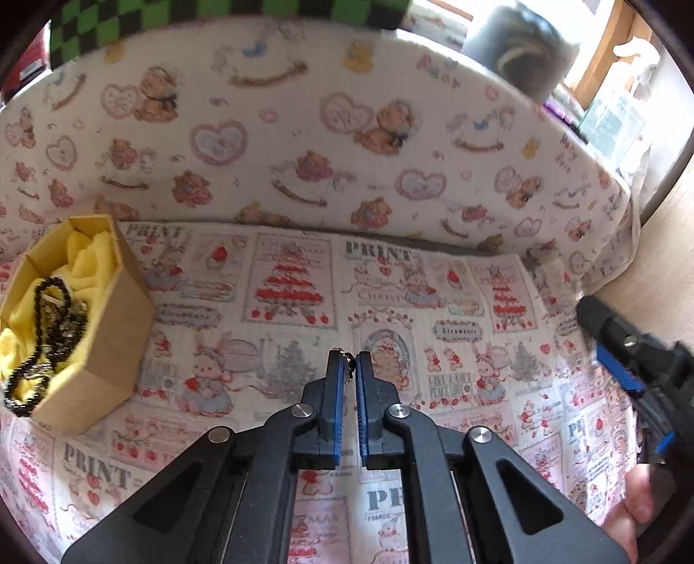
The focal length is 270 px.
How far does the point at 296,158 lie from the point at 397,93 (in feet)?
0.234

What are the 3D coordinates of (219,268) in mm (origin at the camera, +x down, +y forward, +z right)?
(-14, 158, -81)

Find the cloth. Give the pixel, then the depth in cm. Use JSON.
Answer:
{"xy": [456, 330], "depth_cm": 17.3}

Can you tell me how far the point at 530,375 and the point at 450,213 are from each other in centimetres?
14.8

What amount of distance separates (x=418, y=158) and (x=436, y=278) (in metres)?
0.092

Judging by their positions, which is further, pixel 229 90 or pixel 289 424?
pixel 229 90

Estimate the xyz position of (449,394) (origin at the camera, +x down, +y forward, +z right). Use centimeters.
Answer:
(6.4, 14.7, 6.4)

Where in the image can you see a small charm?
[348,359]

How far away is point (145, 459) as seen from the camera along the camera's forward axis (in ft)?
0.277

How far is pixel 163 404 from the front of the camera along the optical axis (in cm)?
10.4

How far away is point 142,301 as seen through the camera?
109 mm

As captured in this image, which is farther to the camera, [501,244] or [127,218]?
[501,244]

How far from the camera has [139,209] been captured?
0.152 meters

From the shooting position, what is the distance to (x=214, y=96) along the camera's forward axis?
0.099m

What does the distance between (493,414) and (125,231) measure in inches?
11.88

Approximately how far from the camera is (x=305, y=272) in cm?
17.2

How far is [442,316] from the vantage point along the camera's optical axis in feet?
0.580

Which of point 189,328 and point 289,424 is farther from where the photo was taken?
point 189,328

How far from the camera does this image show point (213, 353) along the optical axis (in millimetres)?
127

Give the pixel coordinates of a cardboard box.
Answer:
(109,347)
